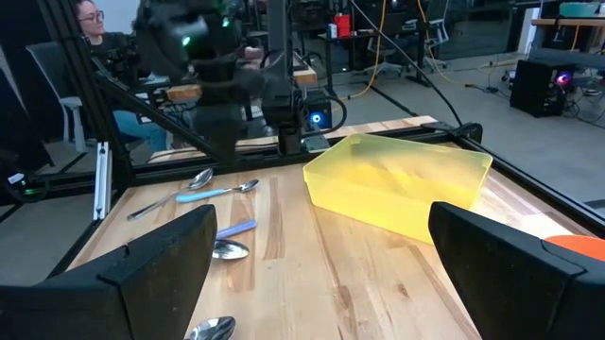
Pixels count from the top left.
Can you tell how far the yellow tub located at 376,179 is from the camera in cm? A rough figure will do. Answer: 58 centimeters
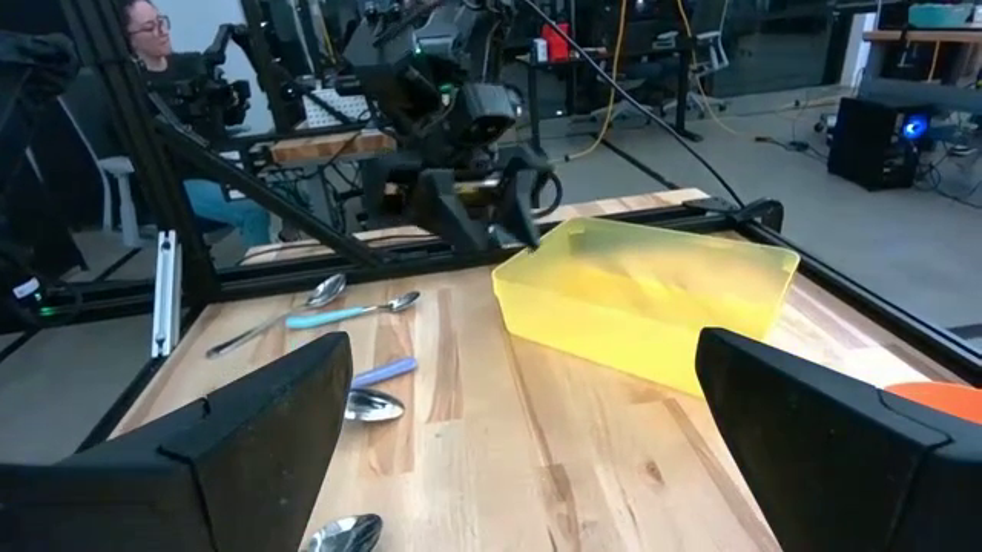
Can you tell how far the spoon located at 329,290 is from the camera in cm? A rough figure will do. Answer: 62 centimeters
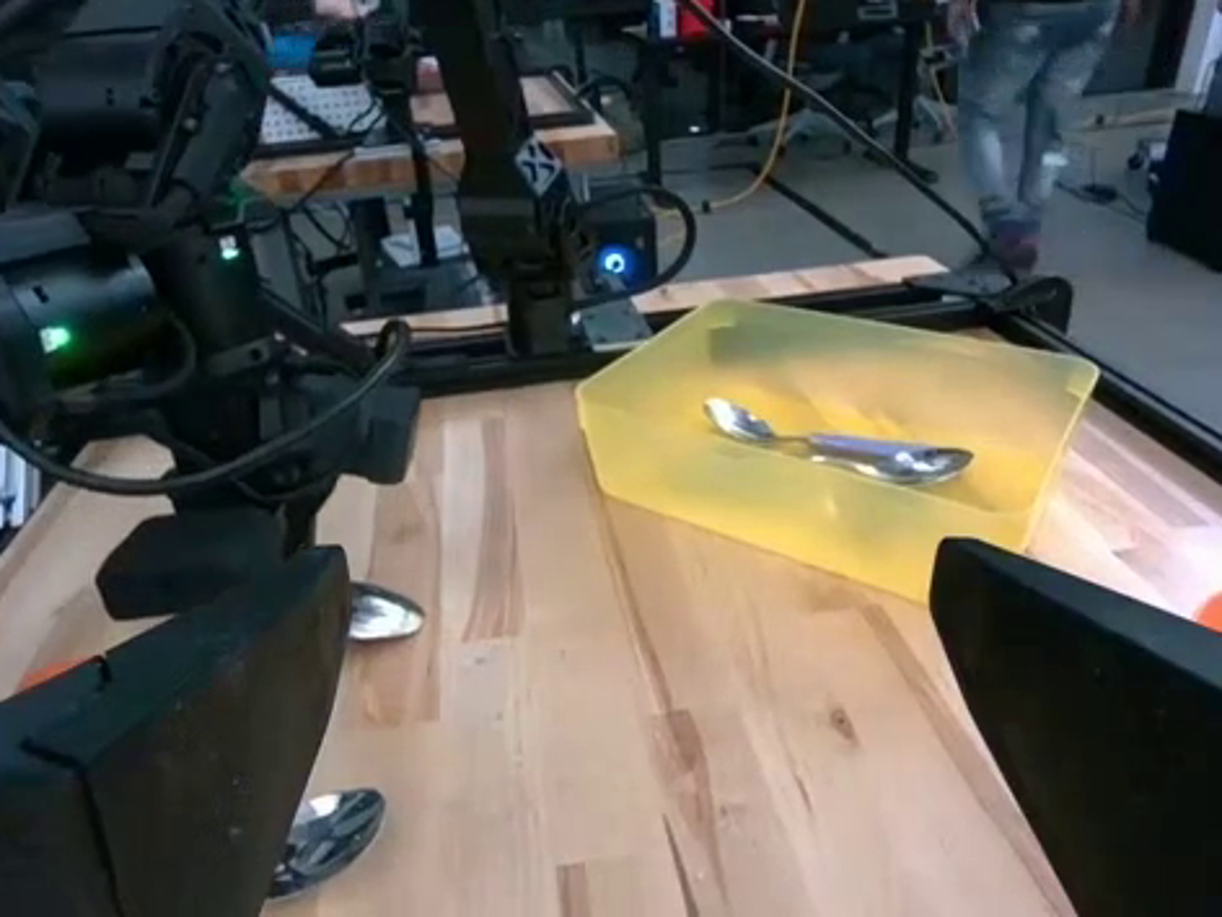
Can you tell how far the yellow bin located at 824,371 is from the camera in cm? A rough figure will do. Answer: 59 centimeters
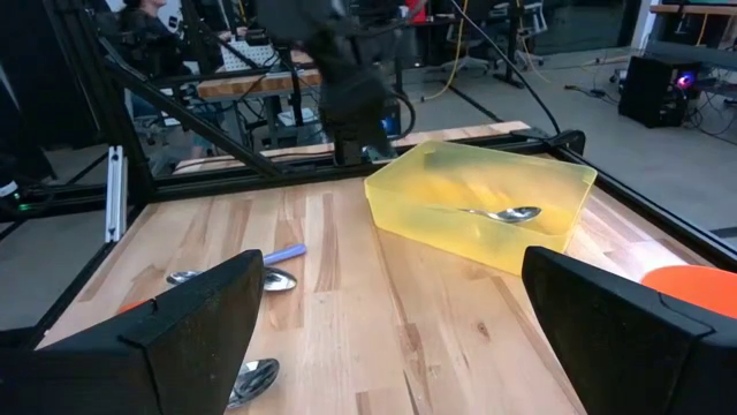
Can you tell how far the yellow bin located at 446,178 is from the camera in cm? A rough figure will do. Answer: 62 centimeters
